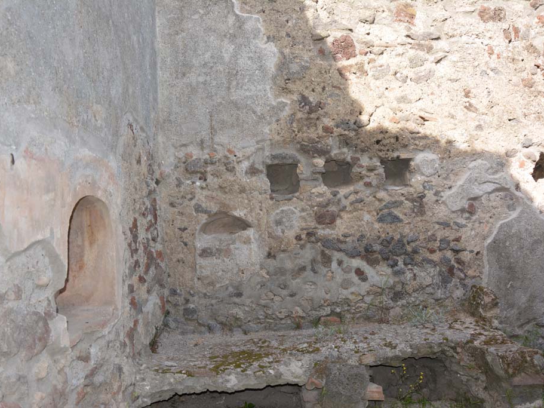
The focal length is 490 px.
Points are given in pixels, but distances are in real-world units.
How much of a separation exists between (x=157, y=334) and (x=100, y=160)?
150cm

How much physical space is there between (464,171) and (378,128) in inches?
28.7

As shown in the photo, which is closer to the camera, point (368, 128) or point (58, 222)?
point (58, 222)

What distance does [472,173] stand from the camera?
3.69m

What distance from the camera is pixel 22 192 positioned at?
1.73 meters

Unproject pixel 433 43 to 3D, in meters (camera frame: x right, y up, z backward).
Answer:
(1.23, 1.22, -3.71)

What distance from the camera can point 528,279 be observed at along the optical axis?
371cm

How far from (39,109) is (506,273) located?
3.36 metres

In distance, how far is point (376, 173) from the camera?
146 inches

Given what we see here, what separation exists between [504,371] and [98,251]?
2.46 meters

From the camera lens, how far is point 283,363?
3.06 meters

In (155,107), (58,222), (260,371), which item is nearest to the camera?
(58,222)

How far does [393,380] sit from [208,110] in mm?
2420

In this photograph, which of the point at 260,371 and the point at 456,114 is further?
the point at 456,114

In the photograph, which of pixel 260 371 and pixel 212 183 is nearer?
pixel 260 371

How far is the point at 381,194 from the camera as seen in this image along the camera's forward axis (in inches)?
145

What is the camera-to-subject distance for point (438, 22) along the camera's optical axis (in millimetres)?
3719

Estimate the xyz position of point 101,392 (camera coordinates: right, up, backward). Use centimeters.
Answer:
(-87, -97, -247)

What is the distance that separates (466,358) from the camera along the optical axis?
3.15 meters

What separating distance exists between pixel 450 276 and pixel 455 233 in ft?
1.06

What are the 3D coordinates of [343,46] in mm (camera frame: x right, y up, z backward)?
(545, 1199, -3698)

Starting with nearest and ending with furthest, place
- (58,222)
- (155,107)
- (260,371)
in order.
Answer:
1. (58,222)
2. (260,371)
3. (155,107)

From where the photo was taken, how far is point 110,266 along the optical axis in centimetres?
261
